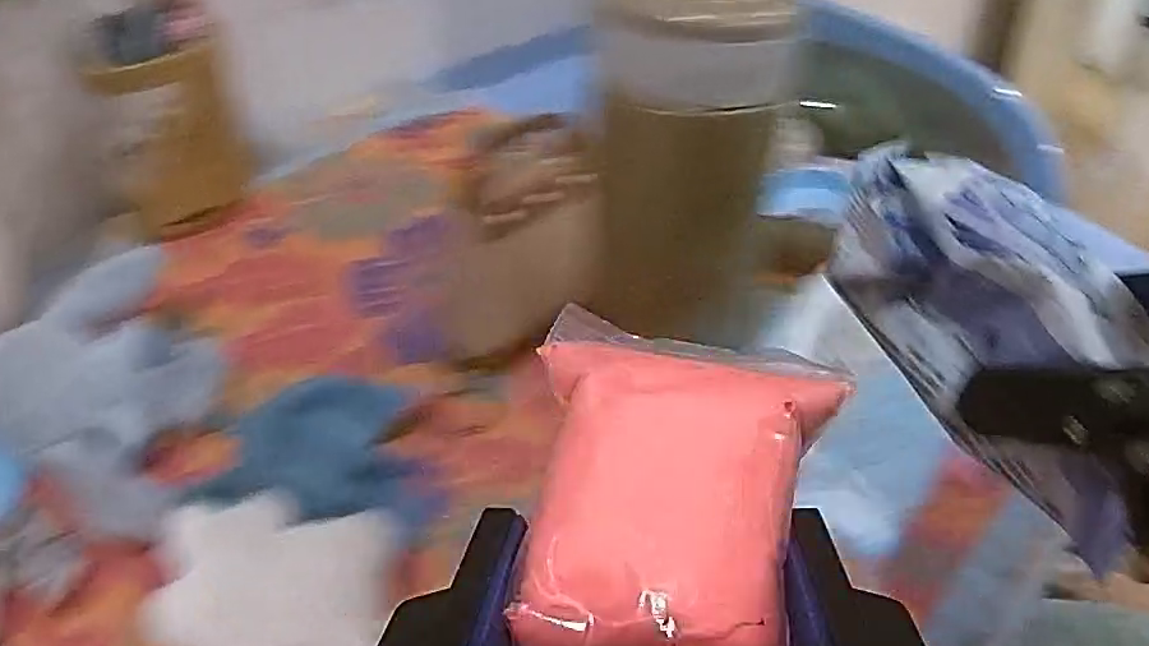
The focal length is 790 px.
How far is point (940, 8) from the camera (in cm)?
146.9
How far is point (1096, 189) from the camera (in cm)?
227.6
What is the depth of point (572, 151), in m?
0.37
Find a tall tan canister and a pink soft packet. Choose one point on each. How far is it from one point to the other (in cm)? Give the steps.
Tall tan canister: at (691, 169), depth ≈ 25.0 cm
Pink soft packet: at (669, 497), depth ≈ 11.0 cm
Gap in the image plane ≈ 7.7 cm
Depth gap = 25.0 − 11.0 = 14.0 cm
Distance = √(gap in the image plane² + depth gap²) = √(7.7² + 14.0²) = 16.0 cm
